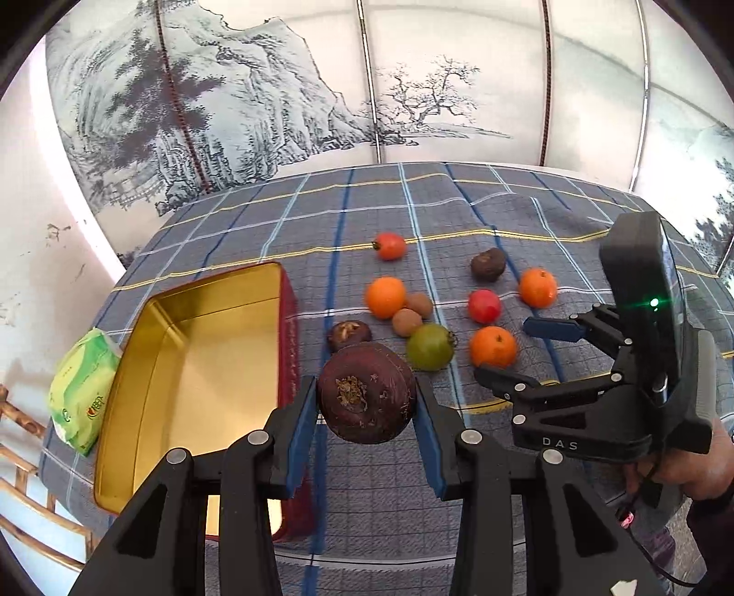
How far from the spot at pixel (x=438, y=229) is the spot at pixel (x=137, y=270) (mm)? Best guess: 539 millimeters.
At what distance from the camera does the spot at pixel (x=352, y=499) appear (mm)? Around 157 millimeters.
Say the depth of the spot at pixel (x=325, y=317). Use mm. That's 273 millimeters.
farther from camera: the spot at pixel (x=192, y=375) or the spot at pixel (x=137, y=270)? The spot at pixel (x=137, y=270) is the farther one.
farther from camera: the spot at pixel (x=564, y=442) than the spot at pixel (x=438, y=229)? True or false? False.
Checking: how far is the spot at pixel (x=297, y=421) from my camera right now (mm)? The camera is 84 millimeters from the spot at pixel (x=297, y=421).
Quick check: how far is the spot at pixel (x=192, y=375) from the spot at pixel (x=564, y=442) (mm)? Somewhere around 301 millimeters.
